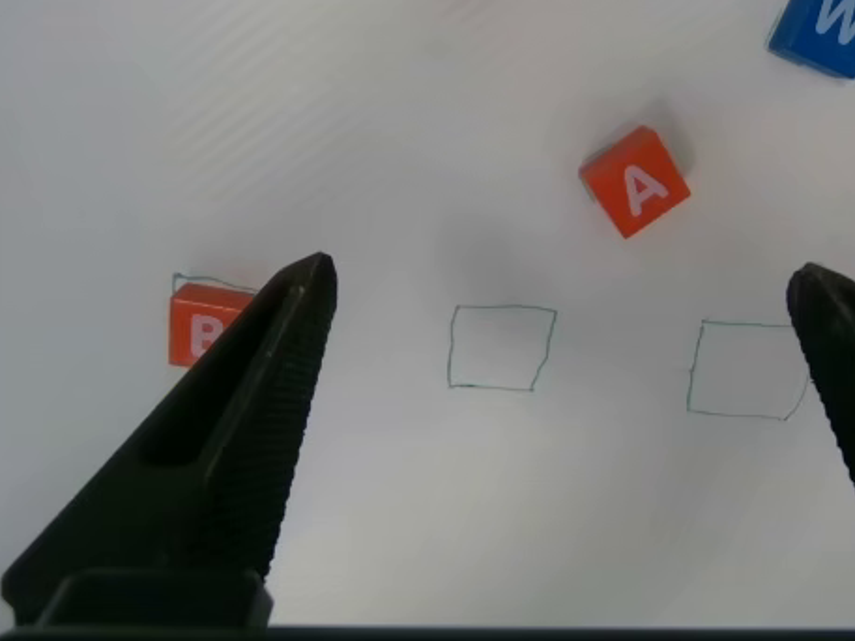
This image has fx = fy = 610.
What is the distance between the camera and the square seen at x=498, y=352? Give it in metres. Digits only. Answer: 0.26
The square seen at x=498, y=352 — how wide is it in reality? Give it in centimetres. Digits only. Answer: 4
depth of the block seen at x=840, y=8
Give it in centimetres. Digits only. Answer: 20
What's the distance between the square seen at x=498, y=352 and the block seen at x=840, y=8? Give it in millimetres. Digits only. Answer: 177
